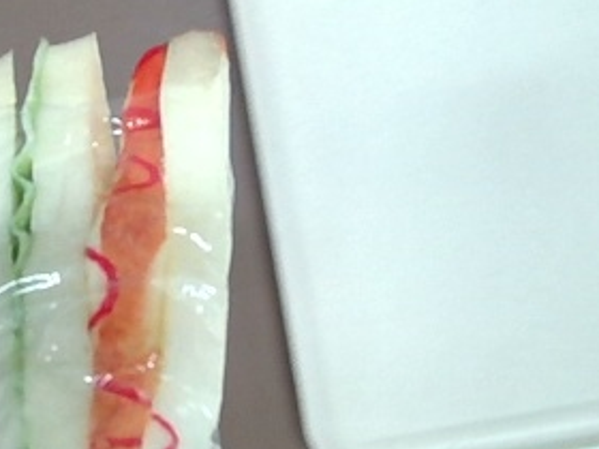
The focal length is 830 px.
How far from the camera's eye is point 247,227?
37.6 centimetres

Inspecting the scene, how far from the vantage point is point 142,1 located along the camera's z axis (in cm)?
35.8

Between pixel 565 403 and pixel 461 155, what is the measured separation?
0.401ft

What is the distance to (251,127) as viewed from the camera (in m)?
0.368

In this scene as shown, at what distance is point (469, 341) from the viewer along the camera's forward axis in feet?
1.289

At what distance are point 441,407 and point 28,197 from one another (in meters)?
0.304

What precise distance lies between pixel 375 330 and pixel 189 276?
27.2 cm

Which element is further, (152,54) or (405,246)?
(405,246)

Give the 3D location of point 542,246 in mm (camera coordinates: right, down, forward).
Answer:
(105, 9, 392)

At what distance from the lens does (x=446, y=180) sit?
0.382m

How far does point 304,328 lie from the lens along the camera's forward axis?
1.251 ft

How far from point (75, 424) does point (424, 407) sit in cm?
30.0

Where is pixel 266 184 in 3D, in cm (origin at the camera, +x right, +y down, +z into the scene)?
(-1.6, -1.8, 37.1)

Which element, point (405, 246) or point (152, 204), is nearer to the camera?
point (152, 204)

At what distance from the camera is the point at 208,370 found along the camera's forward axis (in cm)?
11.9

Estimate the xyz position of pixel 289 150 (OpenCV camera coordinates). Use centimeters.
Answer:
(-0.5, -3.3, 37.1)

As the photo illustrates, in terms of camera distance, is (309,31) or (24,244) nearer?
(24,244)

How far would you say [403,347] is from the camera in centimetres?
38.9

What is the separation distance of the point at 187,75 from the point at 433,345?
0.903 ft

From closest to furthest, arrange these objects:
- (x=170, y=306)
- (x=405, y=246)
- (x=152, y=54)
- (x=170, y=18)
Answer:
(x=170, y=306)
(x=152, y=54)
(x=170, y=18)
(x=405, y=246)

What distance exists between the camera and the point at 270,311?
38.2 cm

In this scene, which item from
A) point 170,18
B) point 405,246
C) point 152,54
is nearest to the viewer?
point 152,54

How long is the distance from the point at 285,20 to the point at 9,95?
0.804ft
